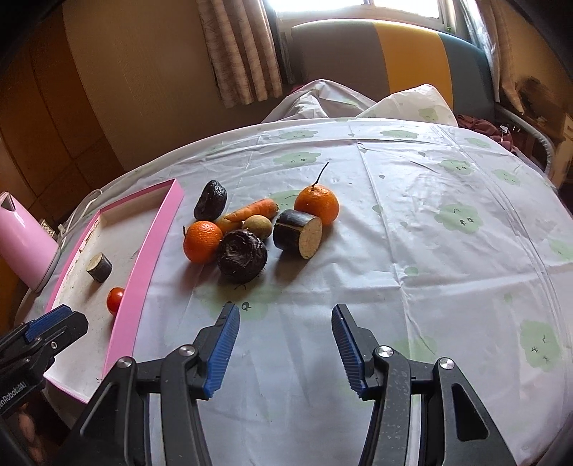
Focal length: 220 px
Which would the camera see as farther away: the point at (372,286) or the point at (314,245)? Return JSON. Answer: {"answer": "point at (314,245)"}
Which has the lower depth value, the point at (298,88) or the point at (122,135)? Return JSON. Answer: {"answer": "point at (298,88)"}
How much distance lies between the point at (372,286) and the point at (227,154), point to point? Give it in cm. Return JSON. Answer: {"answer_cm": 32}
